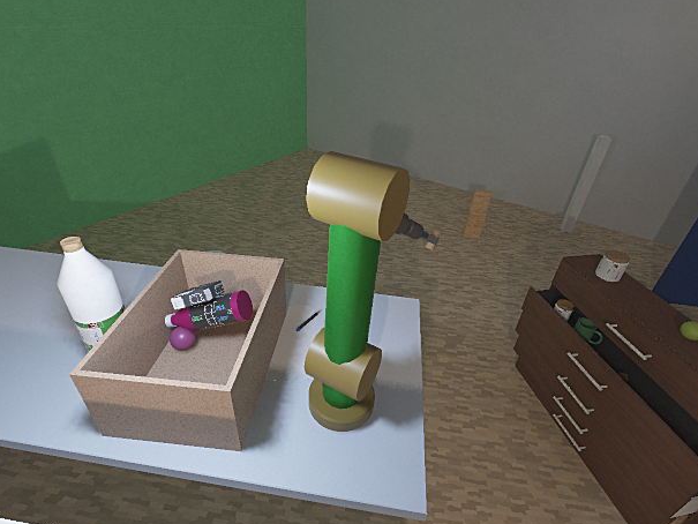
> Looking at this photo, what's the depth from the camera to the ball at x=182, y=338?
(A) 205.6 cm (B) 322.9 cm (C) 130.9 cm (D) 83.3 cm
(D)
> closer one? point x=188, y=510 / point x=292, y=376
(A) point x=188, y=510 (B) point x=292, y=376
(B)
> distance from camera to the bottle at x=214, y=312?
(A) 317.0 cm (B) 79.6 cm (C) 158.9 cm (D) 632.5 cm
(B)
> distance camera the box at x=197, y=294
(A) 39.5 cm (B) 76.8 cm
(B)
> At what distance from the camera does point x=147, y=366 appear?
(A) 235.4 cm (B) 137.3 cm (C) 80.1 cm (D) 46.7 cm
(C)
